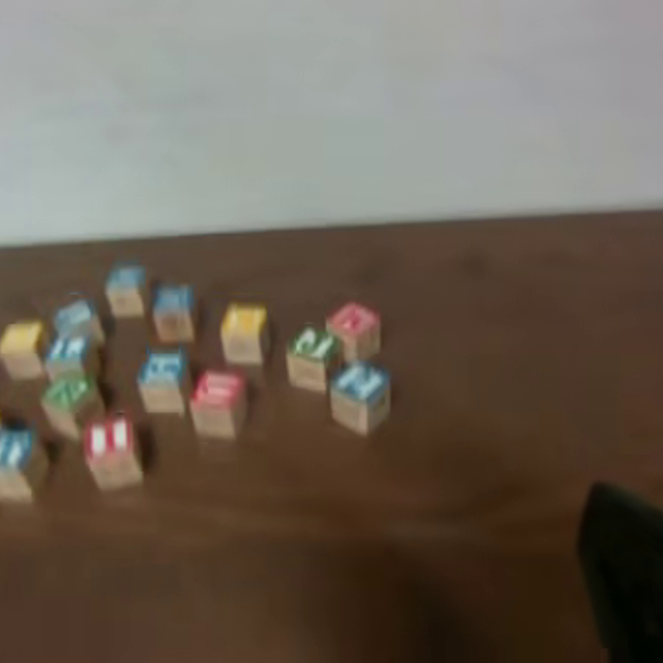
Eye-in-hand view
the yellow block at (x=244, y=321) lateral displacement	15 mm left.
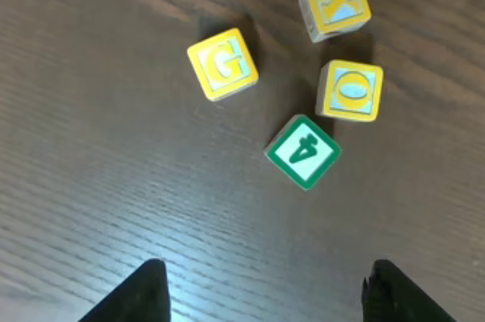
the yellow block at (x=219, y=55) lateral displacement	22 mm left.
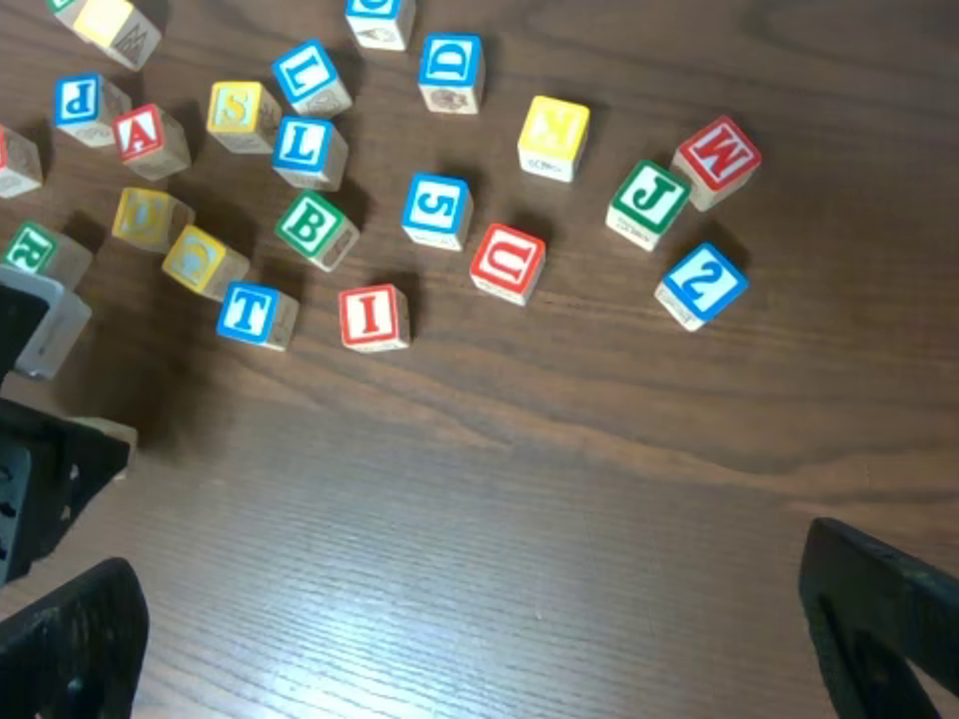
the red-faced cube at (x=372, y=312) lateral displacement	41 mm left.
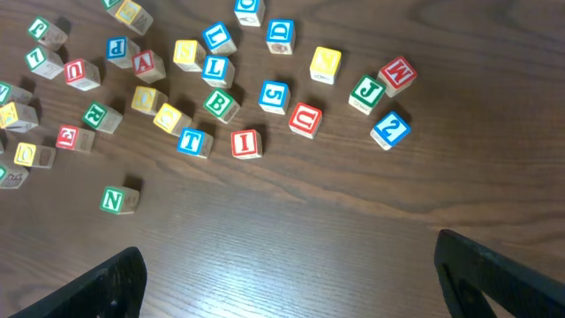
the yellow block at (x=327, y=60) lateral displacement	53 mm right.
